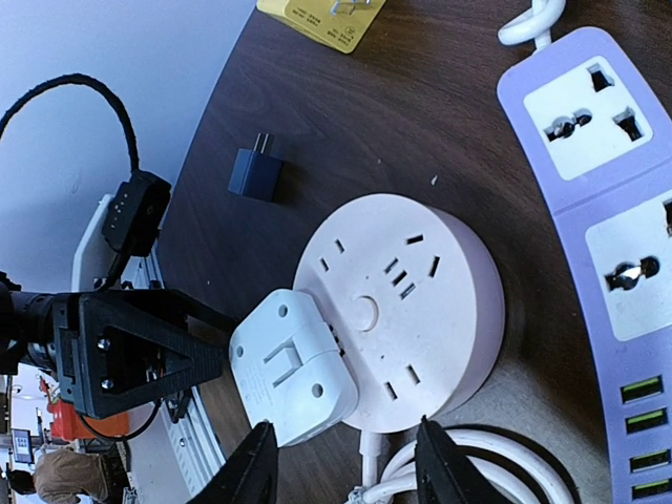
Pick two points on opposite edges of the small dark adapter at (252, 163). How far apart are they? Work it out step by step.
Actual size ≈ 3.5 cm
Endpoints: (235, 159), (280, 171)
Apparent size = √((280 - 235)² + (171 - 159)²) = 47 px
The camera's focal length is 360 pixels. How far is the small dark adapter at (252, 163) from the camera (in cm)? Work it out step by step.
Distance from the camera = focal length · actual size / apparent size = 360 · 3.5 / 47 = 26.8 cm
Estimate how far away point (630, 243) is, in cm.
7.5
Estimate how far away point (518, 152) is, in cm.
13.3
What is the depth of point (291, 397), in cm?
14.1
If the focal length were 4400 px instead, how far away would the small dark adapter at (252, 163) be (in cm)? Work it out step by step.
Distance from the camera = focal length · actual size / apparent size = 4400 · 3.5 / 47 = 327.7 cm
